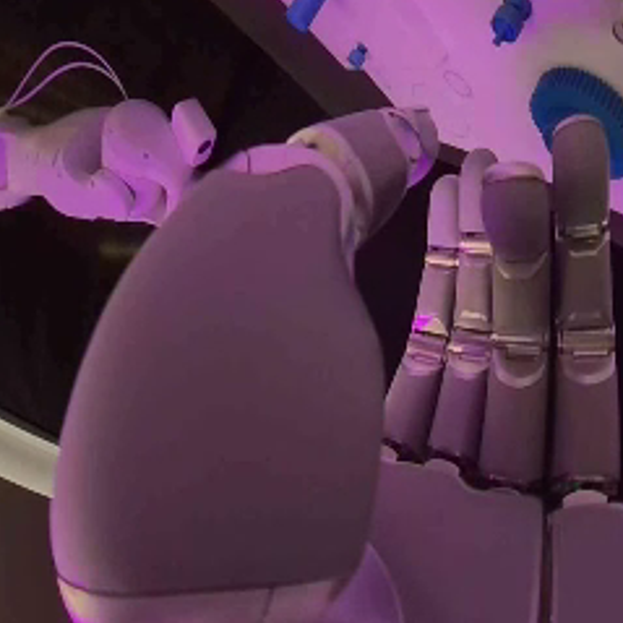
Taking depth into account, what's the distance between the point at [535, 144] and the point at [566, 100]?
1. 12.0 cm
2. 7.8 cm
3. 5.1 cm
2

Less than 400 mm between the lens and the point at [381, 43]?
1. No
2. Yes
2

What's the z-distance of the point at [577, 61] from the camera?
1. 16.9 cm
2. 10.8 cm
2

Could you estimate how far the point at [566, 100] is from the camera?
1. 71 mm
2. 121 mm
2

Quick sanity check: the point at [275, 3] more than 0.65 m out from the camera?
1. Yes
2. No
2

